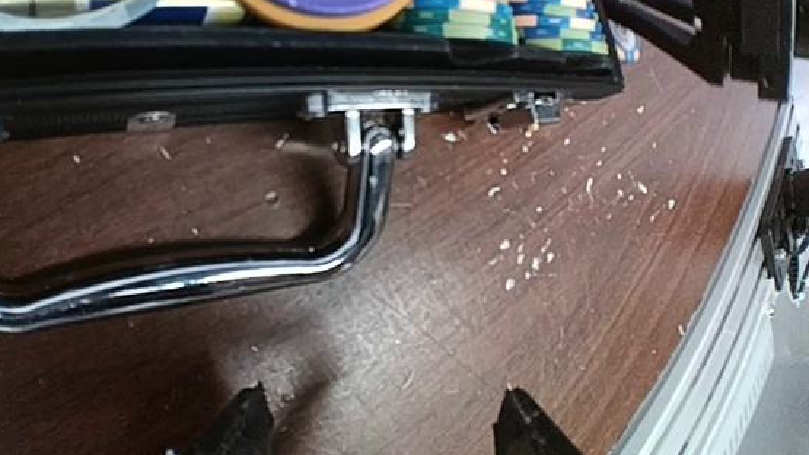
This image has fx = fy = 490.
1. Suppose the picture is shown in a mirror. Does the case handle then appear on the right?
Yes
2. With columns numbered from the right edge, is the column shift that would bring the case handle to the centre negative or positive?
Negative
